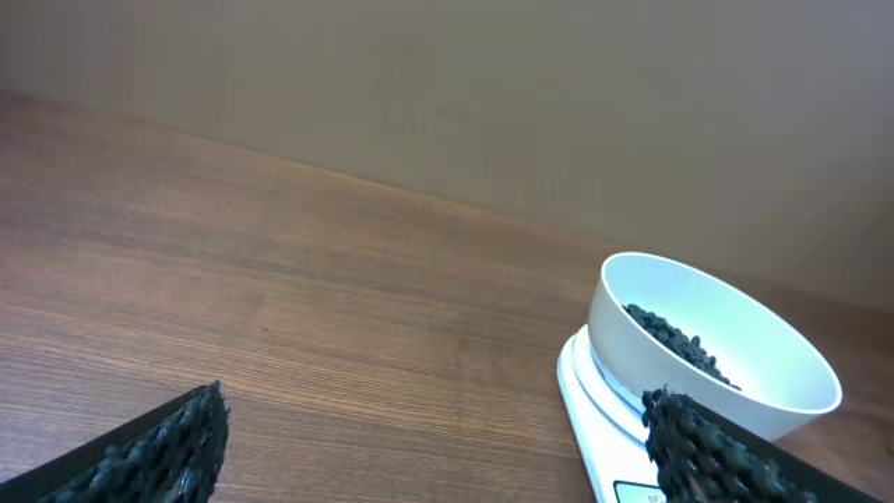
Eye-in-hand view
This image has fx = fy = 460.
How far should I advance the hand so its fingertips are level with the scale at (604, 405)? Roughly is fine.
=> 17 centimetres more.
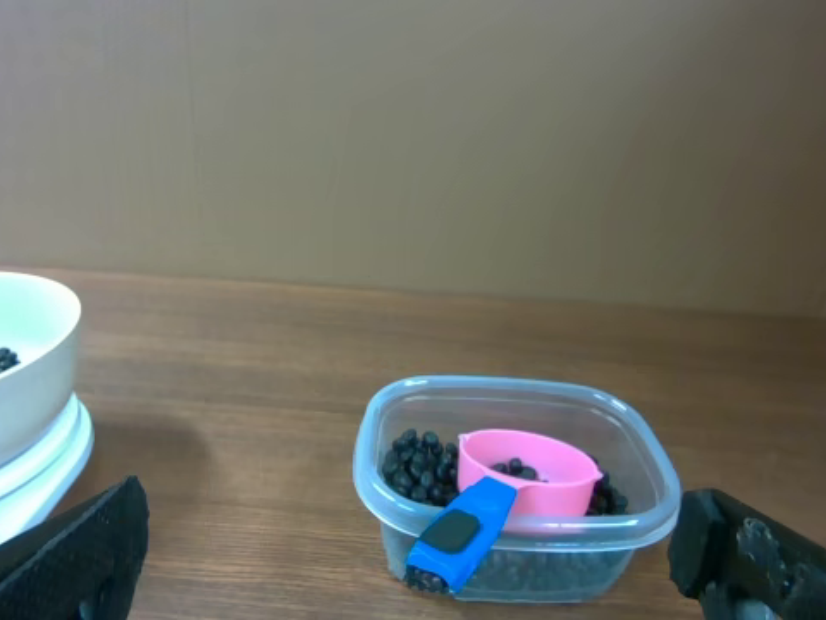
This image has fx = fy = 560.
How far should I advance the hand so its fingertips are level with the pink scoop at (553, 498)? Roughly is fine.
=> 13 centimetres more.
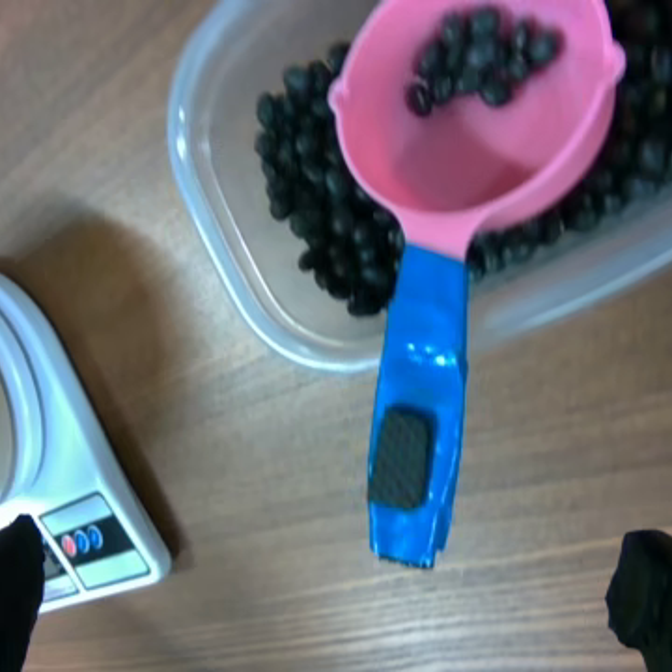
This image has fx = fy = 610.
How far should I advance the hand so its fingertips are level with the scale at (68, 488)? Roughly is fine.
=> 20 centimetres more.
